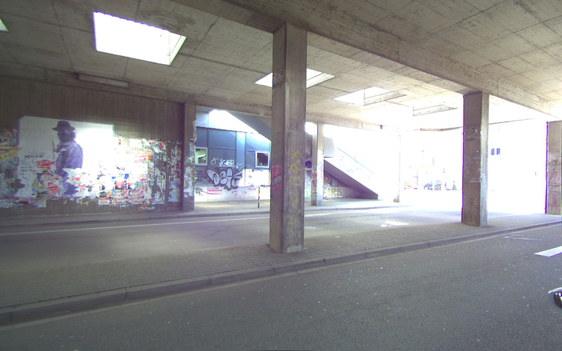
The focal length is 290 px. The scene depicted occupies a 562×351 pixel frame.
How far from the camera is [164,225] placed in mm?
8732

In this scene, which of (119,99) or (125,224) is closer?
(125,224)

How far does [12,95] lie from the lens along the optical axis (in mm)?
9506

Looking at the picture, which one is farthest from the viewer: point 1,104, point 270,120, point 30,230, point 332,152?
point 332,152

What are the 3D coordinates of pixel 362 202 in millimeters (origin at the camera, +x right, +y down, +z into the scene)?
(4740, 1449, 17264)

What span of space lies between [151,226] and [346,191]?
16.2m

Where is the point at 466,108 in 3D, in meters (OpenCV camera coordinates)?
(5.84, -2.11, 9.17)

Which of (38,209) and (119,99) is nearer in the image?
(38,209)

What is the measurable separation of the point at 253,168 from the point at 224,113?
3.61 m

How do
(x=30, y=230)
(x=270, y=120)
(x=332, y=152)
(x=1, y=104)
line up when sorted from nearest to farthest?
1. (x=270, y=120)
2. (x=30, y=230)
3. (x=1, y=104)
4. (x=332, y=152)

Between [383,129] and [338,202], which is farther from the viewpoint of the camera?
[383,129]

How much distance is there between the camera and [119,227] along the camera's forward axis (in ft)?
27.4

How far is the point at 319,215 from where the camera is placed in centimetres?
1137

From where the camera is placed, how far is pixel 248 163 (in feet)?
58.4

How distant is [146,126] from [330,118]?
958cm

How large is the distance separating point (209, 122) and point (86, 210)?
779 cm

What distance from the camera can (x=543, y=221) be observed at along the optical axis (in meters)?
10.2

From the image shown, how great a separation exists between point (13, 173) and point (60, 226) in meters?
3.17

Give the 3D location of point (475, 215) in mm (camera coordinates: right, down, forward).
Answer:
(6025, 1128, 9008)

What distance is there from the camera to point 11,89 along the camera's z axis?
9.51 meters

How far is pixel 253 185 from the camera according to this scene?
17969 millimetres

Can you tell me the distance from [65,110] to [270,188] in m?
9.20

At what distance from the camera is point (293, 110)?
533 centimetres
